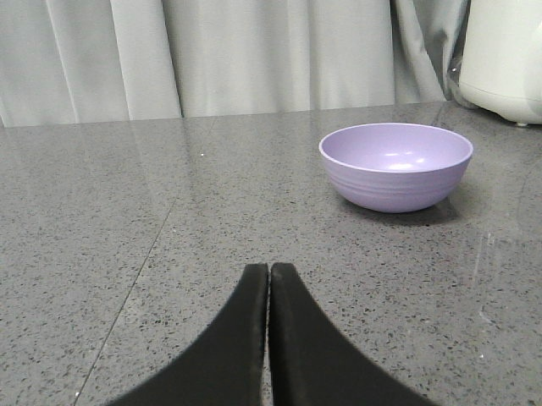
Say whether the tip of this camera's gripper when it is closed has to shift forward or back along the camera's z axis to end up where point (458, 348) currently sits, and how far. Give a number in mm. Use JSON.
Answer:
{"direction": "forward", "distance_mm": 122}

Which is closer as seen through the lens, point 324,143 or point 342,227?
point 342,227

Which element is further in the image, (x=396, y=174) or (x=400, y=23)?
(x=400, y=23)

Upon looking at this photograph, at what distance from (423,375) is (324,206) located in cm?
19.8

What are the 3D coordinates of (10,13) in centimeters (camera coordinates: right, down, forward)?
(-43.3, -29.1, 70.2)

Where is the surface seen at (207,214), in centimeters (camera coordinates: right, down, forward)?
(-6.1, 2.6, 40.5)

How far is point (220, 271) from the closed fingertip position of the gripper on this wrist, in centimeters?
20.8

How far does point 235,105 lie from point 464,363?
604 millimetres

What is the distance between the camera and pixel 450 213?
38.2 centimetres

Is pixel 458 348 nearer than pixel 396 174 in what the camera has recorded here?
Yes

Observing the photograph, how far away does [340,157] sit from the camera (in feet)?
1.428

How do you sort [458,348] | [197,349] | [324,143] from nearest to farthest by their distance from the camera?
[197,349]
[458,348]
[324,143]

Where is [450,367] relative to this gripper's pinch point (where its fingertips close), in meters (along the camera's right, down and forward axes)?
(0.098, 0.069, 0.110)

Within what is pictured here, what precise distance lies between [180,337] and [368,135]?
11.70 inches

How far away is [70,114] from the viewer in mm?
774

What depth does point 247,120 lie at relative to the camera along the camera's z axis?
70.3cm

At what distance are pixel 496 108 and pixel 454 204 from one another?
27.0 cm

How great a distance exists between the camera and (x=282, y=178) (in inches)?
18.57

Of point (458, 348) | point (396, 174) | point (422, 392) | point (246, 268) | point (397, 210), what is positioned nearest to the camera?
point (246, 268)

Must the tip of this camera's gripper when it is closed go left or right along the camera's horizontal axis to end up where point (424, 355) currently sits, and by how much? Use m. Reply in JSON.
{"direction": "right", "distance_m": 0.088}

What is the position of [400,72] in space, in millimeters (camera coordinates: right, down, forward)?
(225, -201, 730)

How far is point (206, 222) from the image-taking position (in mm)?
390

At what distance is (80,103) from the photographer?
761 millimetres

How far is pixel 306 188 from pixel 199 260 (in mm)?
156

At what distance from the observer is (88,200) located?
1.470ft

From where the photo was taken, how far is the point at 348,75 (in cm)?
73.0

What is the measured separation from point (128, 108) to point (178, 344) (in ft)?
1.964
